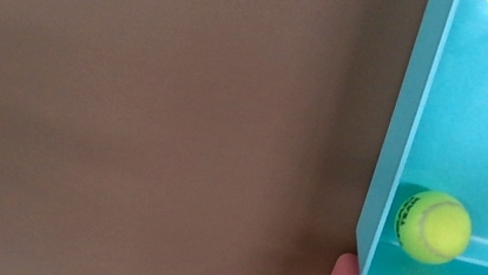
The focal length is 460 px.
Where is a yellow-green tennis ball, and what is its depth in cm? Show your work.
Location: (433, 228)
Edges: (433, 191), (433, 263)
Size in the image = 263 - 191 = 72 px
Actual size ≈ 6.7 cm
Distance = focal length · actual size / size in the image = 460 · 6.7 / 72 = 42.8 cm
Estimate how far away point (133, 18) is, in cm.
42.0
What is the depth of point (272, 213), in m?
0.475
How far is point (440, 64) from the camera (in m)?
0.403
